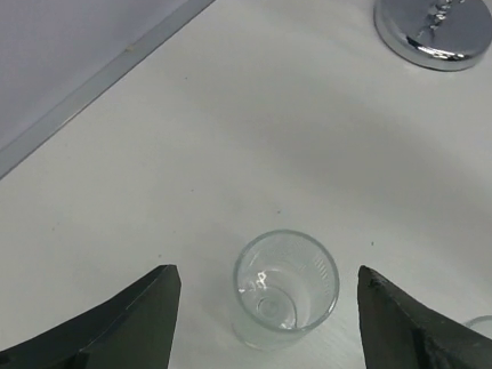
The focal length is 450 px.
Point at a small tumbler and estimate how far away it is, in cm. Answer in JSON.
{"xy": [284, 274], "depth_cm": 35.9}
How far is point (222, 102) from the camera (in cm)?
46.7
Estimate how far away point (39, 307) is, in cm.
36.1
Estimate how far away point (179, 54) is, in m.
0.486
